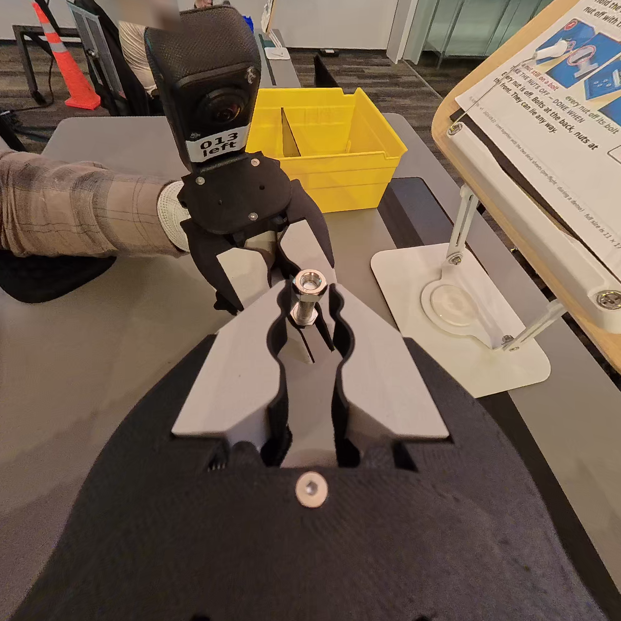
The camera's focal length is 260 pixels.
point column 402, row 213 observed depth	45 cm.
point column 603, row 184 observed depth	17 cm.
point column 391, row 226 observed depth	43 cm.
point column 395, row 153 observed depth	39 cm.
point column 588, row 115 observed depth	19 cm.
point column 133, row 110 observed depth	162 cm.
